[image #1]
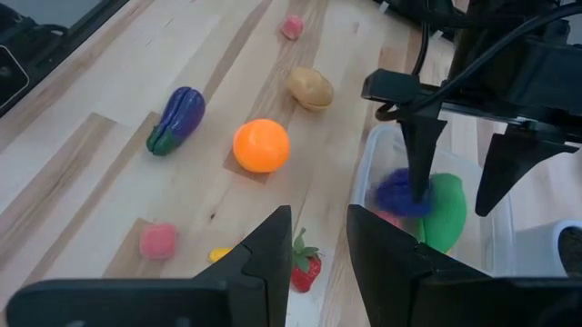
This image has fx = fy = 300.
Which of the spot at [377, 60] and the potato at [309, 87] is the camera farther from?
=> The spot at [377, 60]
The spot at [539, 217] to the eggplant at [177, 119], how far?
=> 47.4 cm
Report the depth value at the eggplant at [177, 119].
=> 26.8 cm
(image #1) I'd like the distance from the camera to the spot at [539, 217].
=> 40.0 cm
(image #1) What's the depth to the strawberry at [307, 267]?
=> 24.4 cm
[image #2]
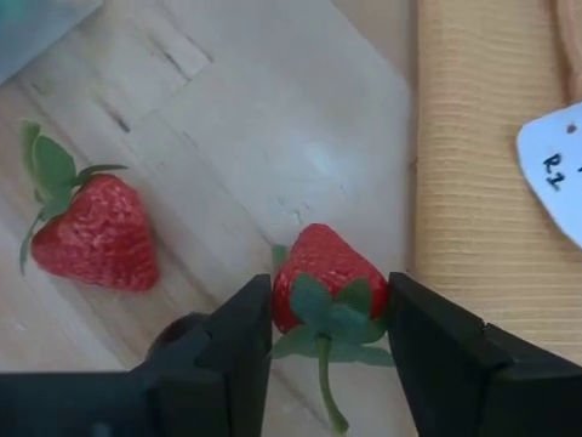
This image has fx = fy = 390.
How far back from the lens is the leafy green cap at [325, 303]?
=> 9.9 cm
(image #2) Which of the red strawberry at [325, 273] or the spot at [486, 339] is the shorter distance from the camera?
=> The spot at [486, 339]
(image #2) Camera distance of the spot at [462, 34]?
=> 12.6 cm
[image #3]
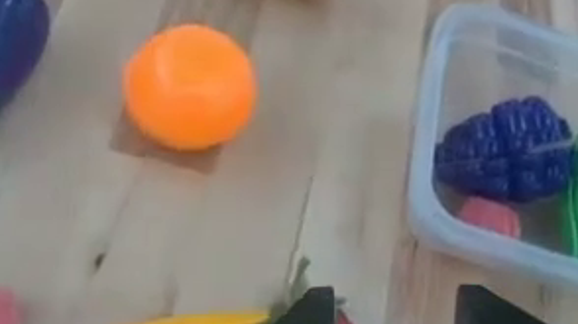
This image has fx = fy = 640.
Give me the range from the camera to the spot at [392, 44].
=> 34.4 cm
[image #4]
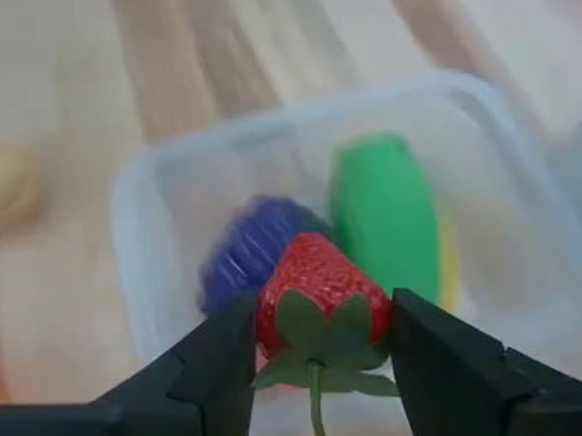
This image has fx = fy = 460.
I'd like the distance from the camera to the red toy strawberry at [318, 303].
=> 9.7 cm
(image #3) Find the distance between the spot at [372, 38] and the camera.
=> 34.3 cm
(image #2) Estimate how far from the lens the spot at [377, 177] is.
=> 13.1 cm
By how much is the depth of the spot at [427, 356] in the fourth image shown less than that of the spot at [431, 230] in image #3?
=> 16.0 cm
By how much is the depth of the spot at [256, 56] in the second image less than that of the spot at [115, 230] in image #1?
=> 10.5 cm
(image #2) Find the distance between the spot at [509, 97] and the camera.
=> 12.6 cm
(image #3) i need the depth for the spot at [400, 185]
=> 30.6 cm
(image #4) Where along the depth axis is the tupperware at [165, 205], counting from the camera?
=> 23.9 cm
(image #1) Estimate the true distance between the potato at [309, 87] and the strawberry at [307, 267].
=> 19.3 cm
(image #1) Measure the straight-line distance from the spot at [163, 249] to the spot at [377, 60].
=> 38.4 cm
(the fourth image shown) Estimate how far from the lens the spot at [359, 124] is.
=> 26.3 cm
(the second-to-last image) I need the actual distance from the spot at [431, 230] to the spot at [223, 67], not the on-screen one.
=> 10.6 cm
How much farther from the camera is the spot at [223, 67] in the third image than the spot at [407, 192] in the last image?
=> 6.8 cm
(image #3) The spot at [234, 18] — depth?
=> 33.0 cm
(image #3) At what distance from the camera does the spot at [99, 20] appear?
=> 31.2 cm
